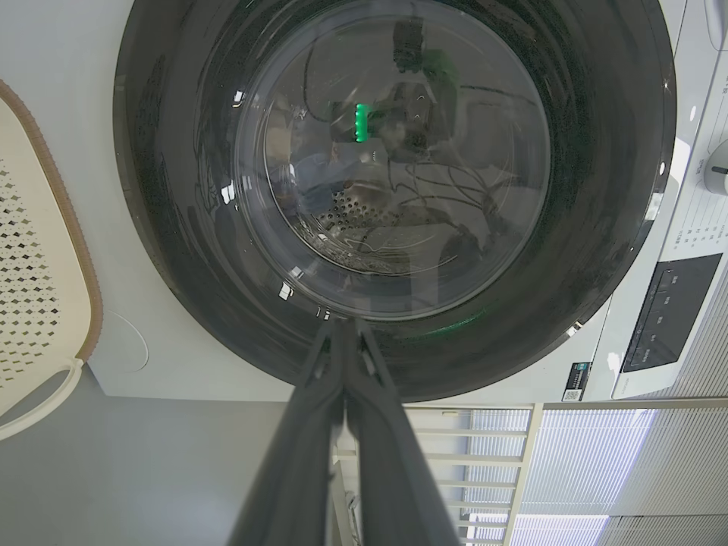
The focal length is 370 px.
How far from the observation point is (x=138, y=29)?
0.26m

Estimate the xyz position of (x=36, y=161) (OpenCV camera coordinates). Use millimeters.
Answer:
(-310, -106, 327)

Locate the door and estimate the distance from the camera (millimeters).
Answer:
(589, 227), 320 millimeters

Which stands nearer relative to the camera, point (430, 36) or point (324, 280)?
point (430, 36)

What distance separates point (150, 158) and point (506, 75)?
1.011 feet

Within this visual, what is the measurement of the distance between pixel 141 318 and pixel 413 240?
341 mm

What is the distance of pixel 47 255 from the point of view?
0.36 m

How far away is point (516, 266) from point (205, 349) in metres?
0.37

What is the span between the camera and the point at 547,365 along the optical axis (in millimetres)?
422

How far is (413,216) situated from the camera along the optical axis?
37.1 cm

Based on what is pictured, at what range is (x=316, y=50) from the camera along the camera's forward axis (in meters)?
0.31

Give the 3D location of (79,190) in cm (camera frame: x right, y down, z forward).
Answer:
(-29.5, -8.5, 36.4)

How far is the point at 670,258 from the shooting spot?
35.9cm

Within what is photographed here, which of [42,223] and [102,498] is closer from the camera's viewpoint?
[42,223]

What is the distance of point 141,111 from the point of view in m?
0.29

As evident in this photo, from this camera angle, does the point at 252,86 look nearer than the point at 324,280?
Yes

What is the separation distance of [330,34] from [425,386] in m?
0.35

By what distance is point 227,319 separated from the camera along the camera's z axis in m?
0.38
